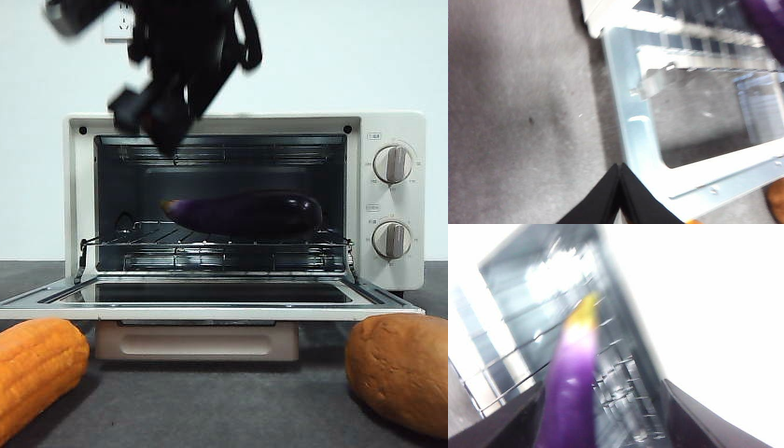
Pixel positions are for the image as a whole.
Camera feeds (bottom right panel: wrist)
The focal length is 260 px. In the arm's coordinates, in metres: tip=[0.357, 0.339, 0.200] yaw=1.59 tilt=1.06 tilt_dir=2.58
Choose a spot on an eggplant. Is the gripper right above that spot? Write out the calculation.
Eggplant: at (567, 403)
Where the gripper would land: (464, 417)
Error right in the picture ≈ 0.024 m
Error up in the picture ≈ 0.003 m
Picture right, in the arm's axes = (cos(yaw), sin(yaw)) = (cos(1.59), sin(1.59)) = (-0.019, 1.000)
Picture up, in the arm's axes = (-sin(yaw), cos(yaw)) = (-1.000, -0.019)
Move = error right * picture right + error up * picture up = 0.024 * (-0.019, 1.000) + 0.003 * (-1.000, -0.019) = (-0.003, 0.024) m
Target = tip + move = (0.357, 0.339) + (-0.003, 0.024) = (0.354, 0.363) m
Distance to move = sqrt((-0.003)^2 + 0.024^2) = 0.024 m
Lined up (within 0.02 m)? 0.024 >= 0.02, so no
